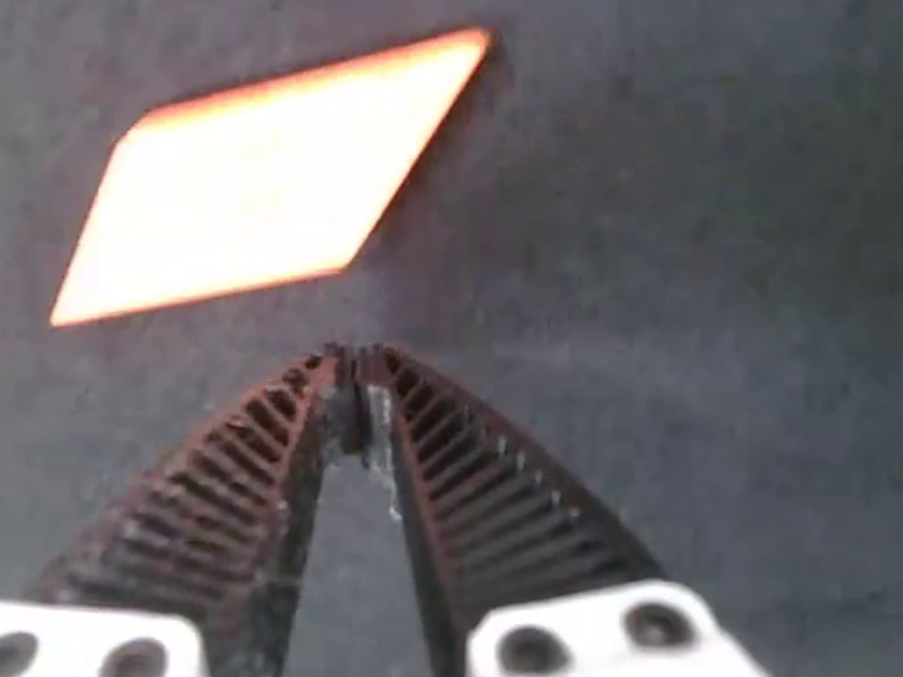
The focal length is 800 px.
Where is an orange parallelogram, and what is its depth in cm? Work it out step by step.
Position in the image: (268, 178)
Opposite edges: (246, 87), (295, 280)
Size in the image = sqrt((295 - 246)^2 + (280 - 87)^2) = 199 px
Physical size: about 3.1 cm
Depth = focal length * physical size / size in the image = 800 * 3.1 / 199 = 12.5 cm
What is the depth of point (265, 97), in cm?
10.9
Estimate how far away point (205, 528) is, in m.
0.091
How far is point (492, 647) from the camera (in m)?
0.073
